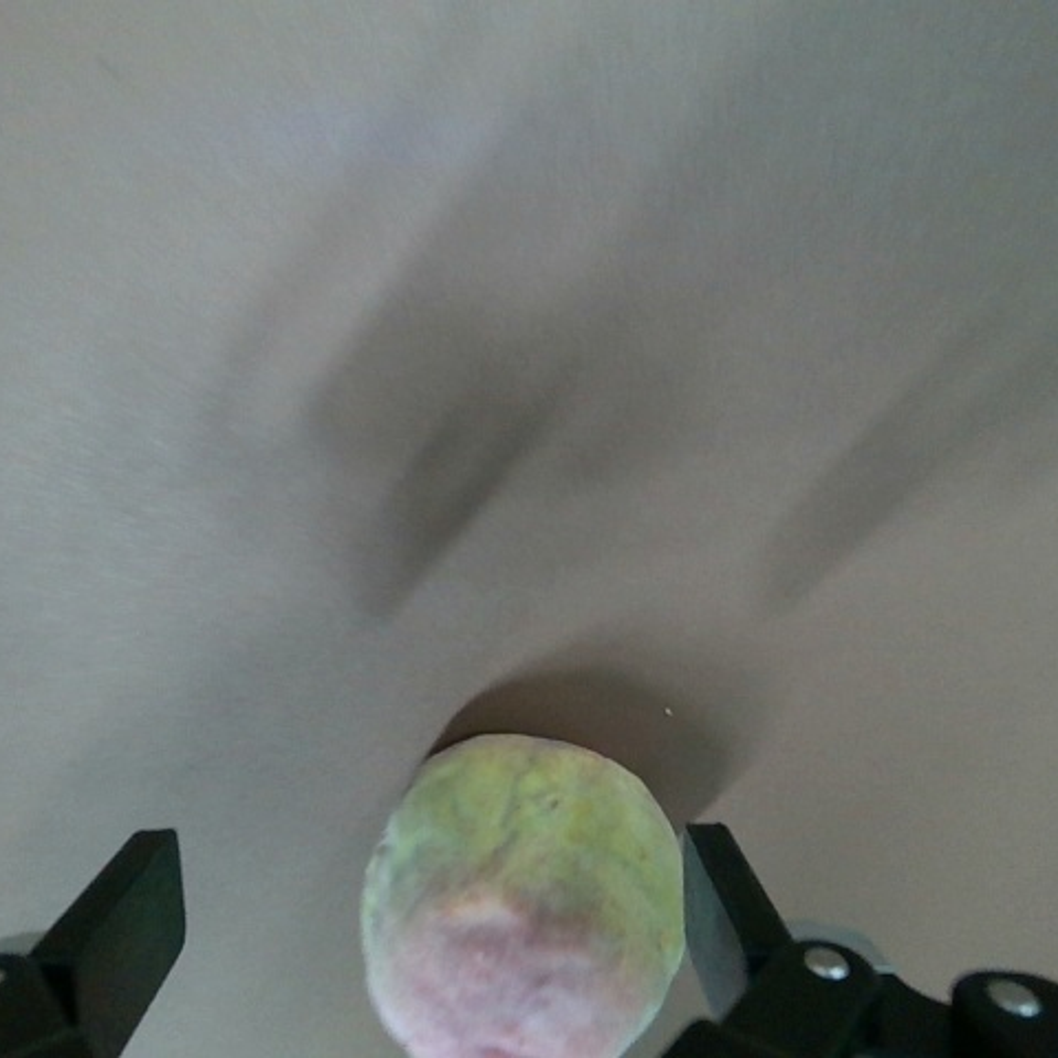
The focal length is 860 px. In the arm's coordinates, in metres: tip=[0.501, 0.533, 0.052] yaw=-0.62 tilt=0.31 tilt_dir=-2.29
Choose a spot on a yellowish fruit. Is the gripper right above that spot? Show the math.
Yellowish fruit: pixel (525, 904)
Where the gripper would land: (452, 670)
Gap right in the picture ≈ 0.018 m
Gap up in the picture ≈ -0.027 m
Picture right, in the arm's axes = (cos(yaw), sin(yaw)) = (cos(-0.62), sin(-0.62)) = (0.814, -0.581)
Picture up, in the arm's axes = (-sin(yaw), cos(yaw)) = (0.581, 0.814)
Move = gap right × picture right + gap up × picture up = 0.018 × (0.814, -0.581) + (-0.027) × (0.581, 0.814) = (-0.001, -0.032) m
New position = tip + move = (0.501, 0.533) + (-0.001, -0.032) = (0.500, 0.501) m
Distance to move = √((-0.001)² + (-0.032)²) = 0.032 m
Lined up (within 0.02 m)? 0.032 ≥ 0.02, so no
